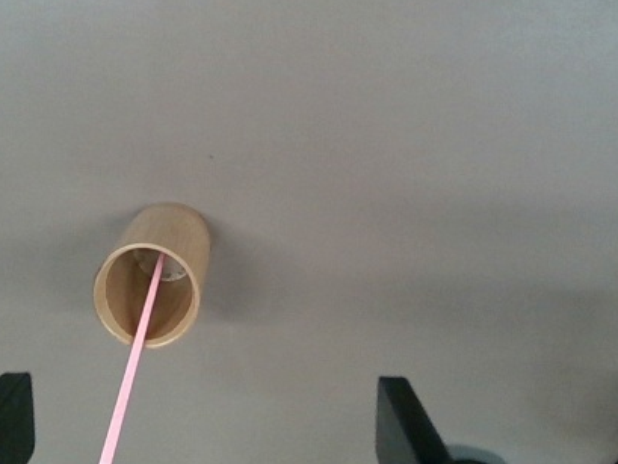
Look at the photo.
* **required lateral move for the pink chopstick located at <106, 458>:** left
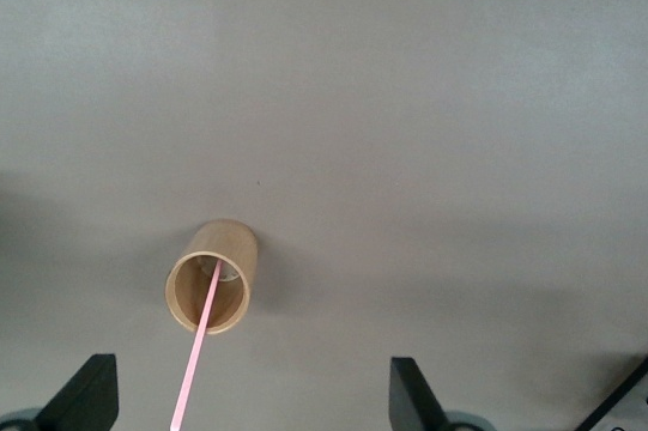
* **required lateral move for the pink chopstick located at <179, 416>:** left
